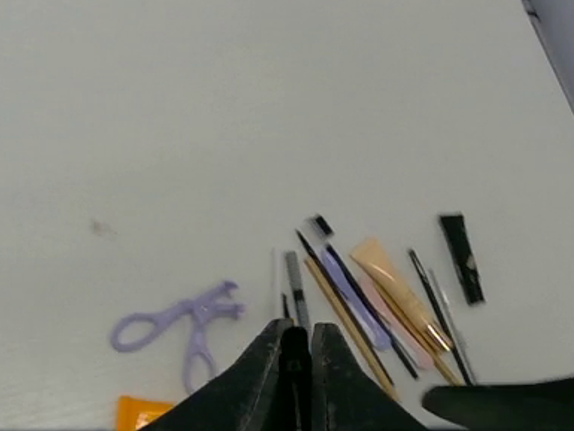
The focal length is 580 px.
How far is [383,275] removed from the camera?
54.0cm

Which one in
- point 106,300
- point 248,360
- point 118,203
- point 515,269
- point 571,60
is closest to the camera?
point 248,360

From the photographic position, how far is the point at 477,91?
0.706m

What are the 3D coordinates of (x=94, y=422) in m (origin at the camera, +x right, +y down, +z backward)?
(-0.134, 0.145, -0.404)

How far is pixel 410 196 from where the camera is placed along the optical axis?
23.53 inches

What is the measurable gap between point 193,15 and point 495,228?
0.382 meters

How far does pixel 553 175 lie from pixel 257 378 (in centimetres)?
68.5

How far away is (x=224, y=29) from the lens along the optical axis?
0.598 m

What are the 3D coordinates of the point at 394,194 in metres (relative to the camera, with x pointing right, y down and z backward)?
(0.109, -0.021, -0.591)

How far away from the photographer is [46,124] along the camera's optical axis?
487 millimetres

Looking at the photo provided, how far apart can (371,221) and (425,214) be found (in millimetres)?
67

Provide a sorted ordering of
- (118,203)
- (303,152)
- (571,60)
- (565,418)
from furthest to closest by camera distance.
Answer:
1. (571,60)
2. (303,152)
3. (118,203)
4. (565,418)

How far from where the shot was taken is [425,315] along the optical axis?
0.530 meters

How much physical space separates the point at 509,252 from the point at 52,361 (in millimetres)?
459

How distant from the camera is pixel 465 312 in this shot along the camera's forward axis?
1.847 ft

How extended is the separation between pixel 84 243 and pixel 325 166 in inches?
9.30

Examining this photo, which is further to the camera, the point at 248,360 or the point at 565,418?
the point at 565,418

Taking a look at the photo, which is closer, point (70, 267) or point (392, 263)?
point (70, 267)

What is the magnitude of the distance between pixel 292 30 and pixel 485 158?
25.7cm

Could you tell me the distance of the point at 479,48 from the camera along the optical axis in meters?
0.742

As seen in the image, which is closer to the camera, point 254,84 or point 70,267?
point 70,267

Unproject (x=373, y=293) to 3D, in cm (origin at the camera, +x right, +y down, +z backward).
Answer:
(8.0, 7.2, -53.1)

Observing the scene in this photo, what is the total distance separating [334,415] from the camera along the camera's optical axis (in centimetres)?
8.5
